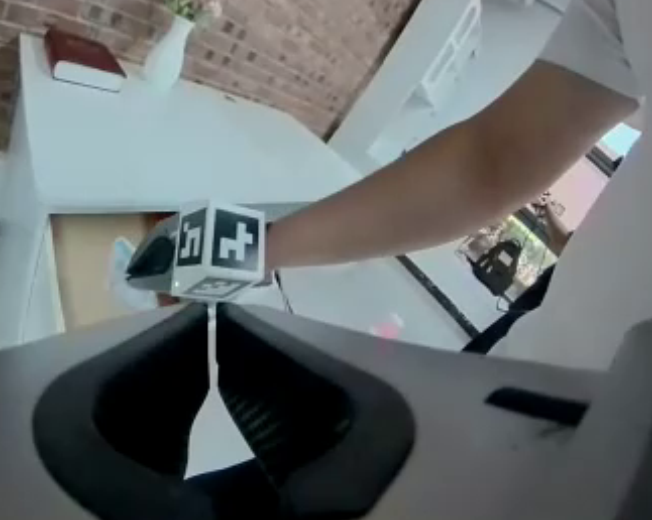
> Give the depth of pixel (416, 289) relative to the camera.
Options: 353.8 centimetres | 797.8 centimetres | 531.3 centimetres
353.8 centimetres
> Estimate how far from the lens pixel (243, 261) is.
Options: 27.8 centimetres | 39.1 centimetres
27.8 centimetres
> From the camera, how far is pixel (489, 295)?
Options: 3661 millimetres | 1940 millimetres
3661 millimetres
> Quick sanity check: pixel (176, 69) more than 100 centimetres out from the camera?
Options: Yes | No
No
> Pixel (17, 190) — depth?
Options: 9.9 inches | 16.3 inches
16.3 inches
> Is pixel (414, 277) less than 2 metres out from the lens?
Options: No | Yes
No
